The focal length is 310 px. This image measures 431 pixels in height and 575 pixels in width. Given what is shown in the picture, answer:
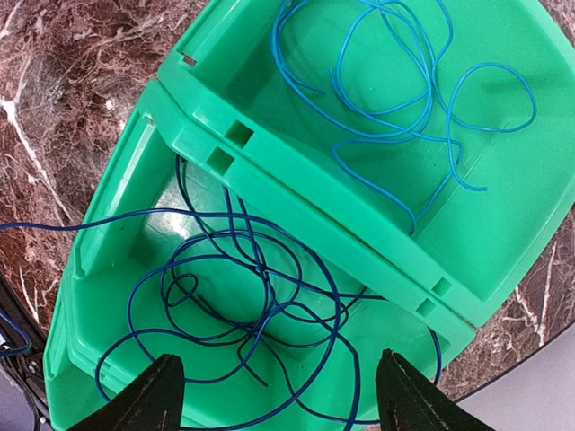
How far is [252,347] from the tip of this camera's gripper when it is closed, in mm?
88

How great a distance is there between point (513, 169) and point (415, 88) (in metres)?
0.070

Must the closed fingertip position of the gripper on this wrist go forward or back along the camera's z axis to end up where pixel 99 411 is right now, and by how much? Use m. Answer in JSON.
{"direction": "back", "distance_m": 0.037}

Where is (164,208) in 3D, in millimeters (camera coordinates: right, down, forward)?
(-65, -4, 168)

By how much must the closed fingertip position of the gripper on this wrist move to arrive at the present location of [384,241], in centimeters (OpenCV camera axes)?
(3.4, -4.3, 0.3)

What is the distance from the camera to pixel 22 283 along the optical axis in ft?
0.660

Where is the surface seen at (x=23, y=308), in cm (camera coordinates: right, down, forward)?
(-23.8, 8.6, 20.9)

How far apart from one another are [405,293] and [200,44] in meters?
0.125

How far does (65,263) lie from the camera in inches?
7.58

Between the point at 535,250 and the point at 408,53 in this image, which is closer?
the point at 535,250

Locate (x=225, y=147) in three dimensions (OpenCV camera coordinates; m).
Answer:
(-0.016, -0.020, 0.088)

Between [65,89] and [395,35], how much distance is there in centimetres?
20.6

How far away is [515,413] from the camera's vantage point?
8.73 inches

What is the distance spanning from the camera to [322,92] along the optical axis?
6.06 inches

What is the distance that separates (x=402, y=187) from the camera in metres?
0.168

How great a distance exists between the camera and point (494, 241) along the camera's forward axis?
11.5cm

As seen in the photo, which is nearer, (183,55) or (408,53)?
(183,55)

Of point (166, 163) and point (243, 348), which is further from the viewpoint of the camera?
point (243, 348)

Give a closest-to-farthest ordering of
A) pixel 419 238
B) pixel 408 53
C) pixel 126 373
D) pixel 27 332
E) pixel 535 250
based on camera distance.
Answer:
pixel 535 250 → pixel 126 373 → pixel 408 53 → pixel 419 238 → pixel 27 332

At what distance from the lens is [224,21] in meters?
0.108

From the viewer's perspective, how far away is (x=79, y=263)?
0.144 metres

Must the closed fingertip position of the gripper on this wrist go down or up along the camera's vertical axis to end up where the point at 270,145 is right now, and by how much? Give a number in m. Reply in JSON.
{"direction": "up", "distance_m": 0.073}

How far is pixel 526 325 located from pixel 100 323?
32.0 centimetres

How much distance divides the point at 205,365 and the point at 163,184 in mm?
104

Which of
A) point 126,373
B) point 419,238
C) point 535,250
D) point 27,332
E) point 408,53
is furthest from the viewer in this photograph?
point 27,332

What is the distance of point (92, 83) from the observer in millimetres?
156

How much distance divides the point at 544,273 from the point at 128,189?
30.0cm
